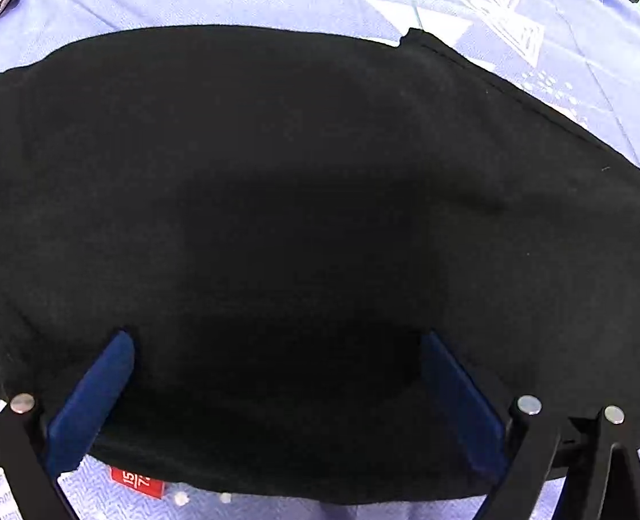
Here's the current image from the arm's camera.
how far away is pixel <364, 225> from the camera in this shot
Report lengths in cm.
11.9 cm.
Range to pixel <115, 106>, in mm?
107 mm.
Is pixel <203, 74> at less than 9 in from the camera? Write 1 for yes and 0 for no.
1
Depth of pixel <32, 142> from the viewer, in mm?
99 mm.
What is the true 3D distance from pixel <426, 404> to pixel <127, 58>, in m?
0.174 m.
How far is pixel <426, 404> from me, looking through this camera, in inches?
4.2 in.
